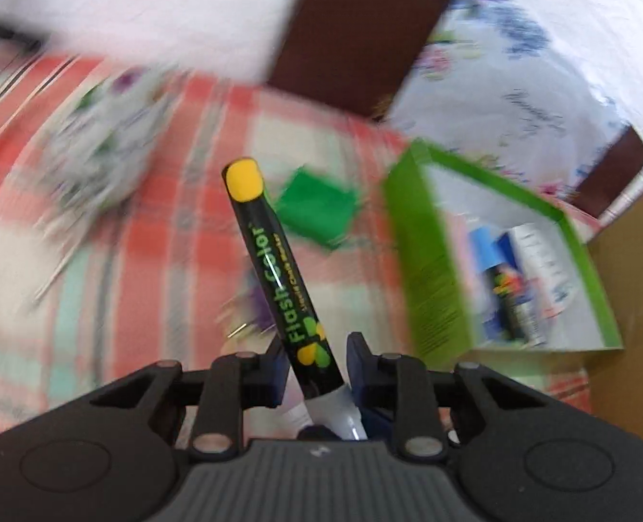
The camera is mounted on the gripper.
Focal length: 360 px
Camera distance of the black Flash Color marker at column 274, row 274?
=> 5.0 in.
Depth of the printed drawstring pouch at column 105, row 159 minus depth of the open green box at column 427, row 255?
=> -3.1 in.
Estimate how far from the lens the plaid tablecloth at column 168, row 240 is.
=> 9.2 in.
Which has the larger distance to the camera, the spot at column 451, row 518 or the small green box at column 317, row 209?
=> The small green box at column 317, row 209.
